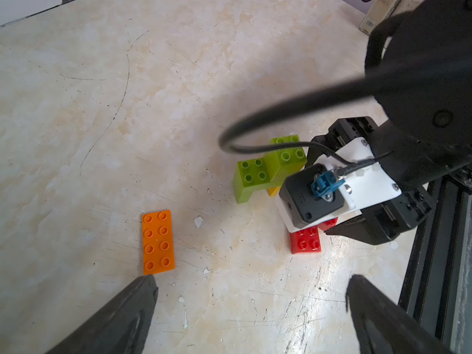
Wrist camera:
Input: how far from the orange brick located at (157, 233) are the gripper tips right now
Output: 18.0cm
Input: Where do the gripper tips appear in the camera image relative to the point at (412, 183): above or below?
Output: below
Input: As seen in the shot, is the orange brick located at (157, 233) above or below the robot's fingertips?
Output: above
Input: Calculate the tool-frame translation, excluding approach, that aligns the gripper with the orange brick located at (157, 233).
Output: left 10.4cm, down 8.2cm
